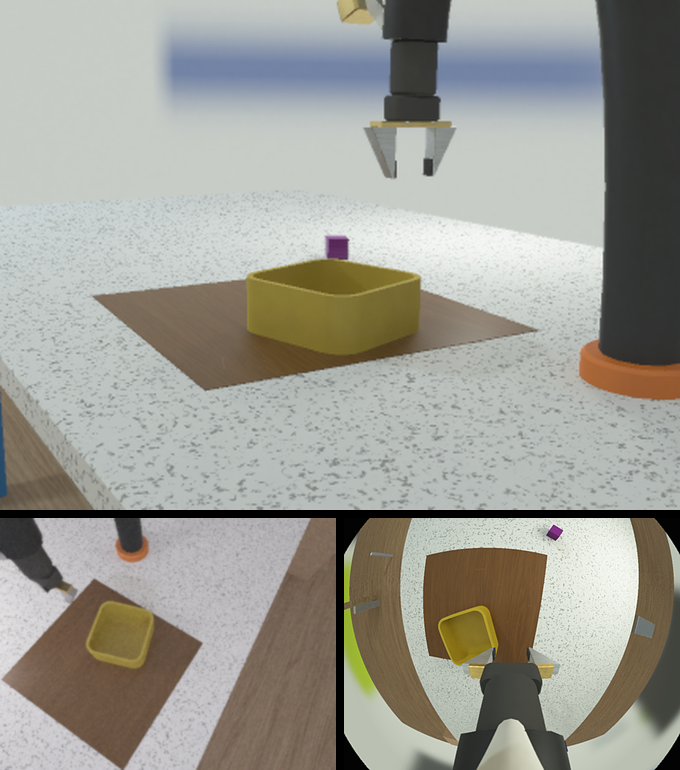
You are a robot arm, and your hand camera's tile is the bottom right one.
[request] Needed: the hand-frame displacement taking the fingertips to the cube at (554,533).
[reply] 4.0 in right / 9.6 in up / 4.2 in forward
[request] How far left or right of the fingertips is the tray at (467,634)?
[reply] 4.5 in left
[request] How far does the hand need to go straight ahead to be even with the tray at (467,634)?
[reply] 5.2 in
